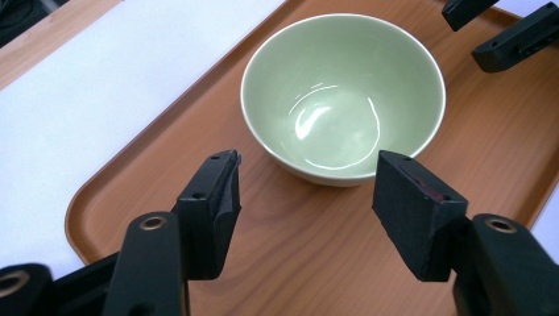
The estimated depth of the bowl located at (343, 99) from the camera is 23cm.
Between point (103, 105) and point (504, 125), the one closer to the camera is point (504, 125).
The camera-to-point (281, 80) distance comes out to 21cm.
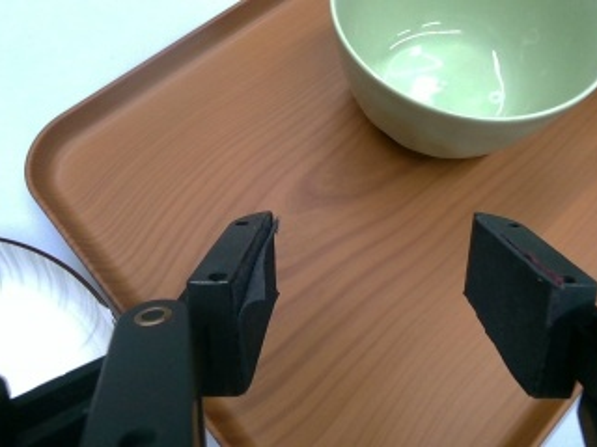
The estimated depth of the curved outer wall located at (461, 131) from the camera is 15cm.
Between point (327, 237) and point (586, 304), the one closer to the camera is point (586, 304).
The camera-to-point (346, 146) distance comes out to 22cm.
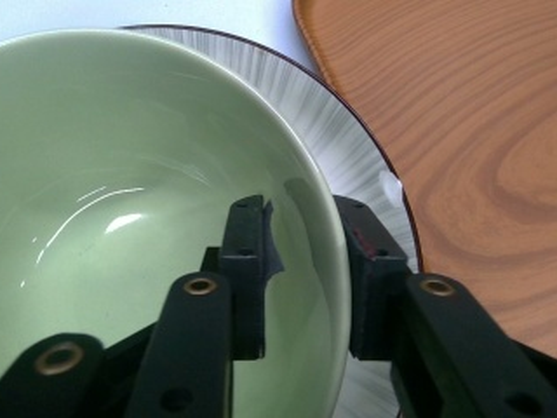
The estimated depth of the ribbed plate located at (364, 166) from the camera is 13cm.
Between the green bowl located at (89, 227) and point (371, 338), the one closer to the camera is point (371, 338).
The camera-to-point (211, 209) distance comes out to 14cm.
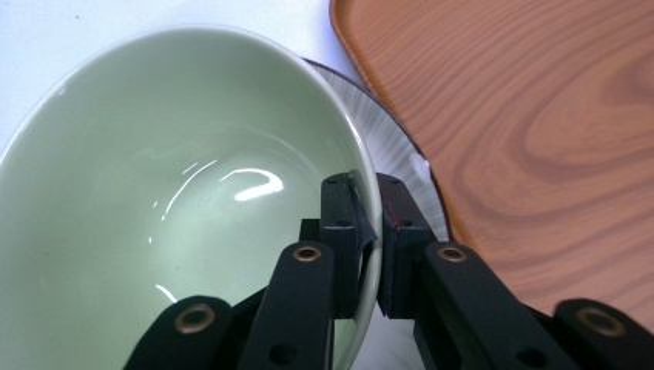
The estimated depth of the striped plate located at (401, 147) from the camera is 13cm.
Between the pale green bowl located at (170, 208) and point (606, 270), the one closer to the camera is point (606, 270).
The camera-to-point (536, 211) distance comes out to 14cm.
